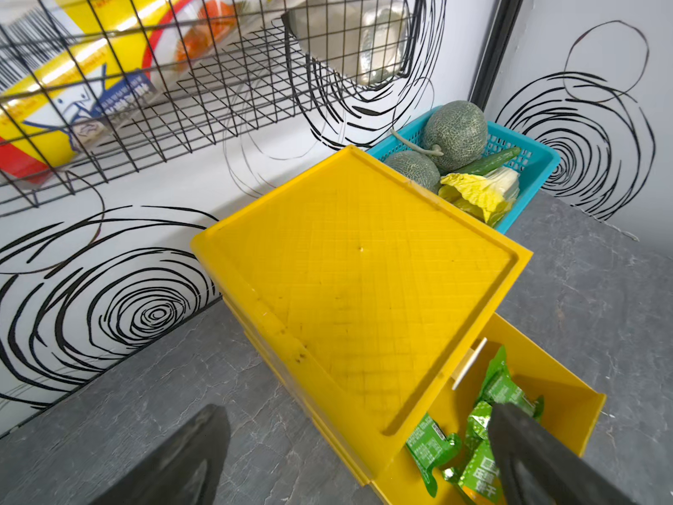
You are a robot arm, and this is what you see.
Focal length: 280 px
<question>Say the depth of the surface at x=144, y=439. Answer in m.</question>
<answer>about 0.351 metres</answer>
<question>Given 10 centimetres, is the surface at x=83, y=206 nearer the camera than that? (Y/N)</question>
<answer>N</answer>
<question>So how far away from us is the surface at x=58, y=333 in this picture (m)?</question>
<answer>about 0.363 metres</answer>
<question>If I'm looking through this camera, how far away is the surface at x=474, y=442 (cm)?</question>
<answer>about 24.9 centimetres</answer>
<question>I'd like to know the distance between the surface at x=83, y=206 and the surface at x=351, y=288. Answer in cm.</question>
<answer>about 30.2 centimetres</answer>
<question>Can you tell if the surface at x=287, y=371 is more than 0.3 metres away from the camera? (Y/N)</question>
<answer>N</answer>
